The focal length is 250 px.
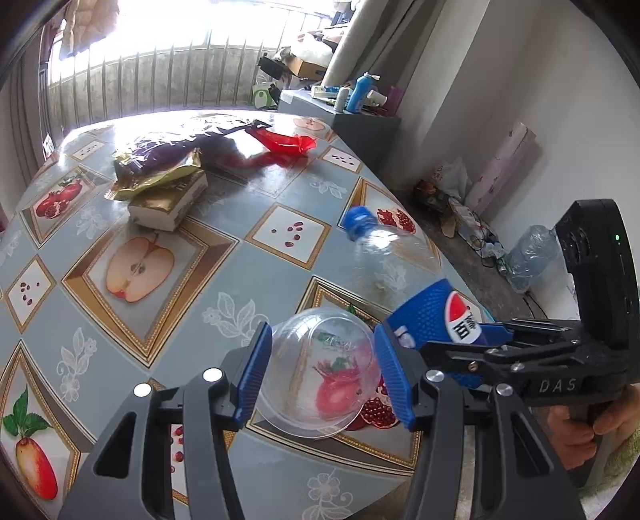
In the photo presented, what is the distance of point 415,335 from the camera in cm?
15.0

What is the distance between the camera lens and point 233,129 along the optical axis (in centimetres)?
25.3

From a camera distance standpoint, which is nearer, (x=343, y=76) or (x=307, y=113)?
(x=307, y=113)

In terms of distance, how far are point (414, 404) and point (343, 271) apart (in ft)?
0.554

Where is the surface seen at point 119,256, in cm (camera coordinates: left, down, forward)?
(18.4, -1.3, 17.0)

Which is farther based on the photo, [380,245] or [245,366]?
[380,245]

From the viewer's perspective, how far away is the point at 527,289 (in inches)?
45.52

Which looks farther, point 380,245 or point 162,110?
point 162,110

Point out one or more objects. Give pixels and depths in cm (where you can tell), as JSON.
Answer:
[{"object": "clear plastic dome-shaped cup lid", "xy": [320, 371]}, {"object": "red plastic wrapper", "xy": [285, 141], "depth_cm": 32.9}, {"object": "round table", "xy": [248, 280], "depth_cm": 19.7}]

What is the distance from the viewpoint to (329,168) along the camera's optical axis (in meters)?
0.347

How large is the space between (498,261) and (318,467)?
152.6 centimetres

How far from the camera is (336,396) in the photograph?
117 mm

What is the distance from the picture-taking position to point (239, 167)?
0.292m

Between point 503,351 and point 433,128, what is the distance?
138.6 cm

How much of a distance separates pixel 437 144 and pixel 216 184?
1.386 m

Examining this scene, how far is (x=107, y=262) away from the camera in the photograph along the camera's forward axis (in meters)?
0.162

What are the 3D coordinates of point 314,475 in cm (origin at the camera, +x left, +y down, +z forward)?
(0.4, 13.2, 11.8)

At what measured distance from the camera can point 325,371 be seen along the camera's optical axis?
4.47 inches
